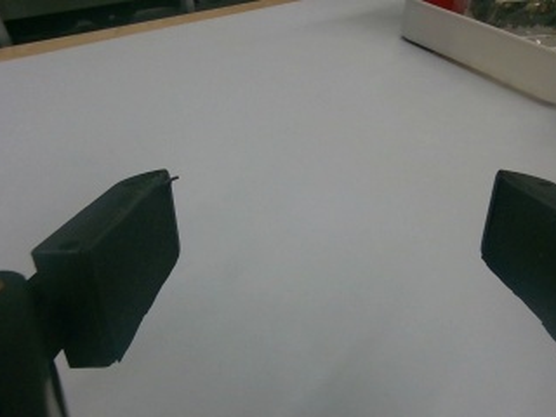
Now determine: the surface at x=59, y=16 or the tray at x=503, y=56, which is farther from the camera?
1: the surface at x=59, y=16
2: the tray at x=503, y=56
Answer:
1
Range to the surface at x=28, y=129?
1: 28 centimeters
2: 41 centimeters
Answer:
1
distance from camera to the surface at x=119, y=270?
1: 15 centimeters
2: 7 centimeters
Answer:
2
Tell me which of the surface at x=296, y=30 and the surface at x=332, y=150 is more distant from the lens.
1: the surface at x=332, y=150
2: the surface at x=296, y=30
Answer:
2
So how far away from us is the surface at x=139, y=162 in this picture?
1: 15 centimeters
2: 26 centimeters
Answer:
2
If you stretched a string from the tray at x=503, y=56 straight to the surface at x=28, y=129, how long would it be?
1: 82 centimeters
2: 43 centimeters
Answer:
2
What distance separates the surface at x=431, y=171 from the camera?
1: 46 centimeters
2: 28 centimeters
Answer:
2
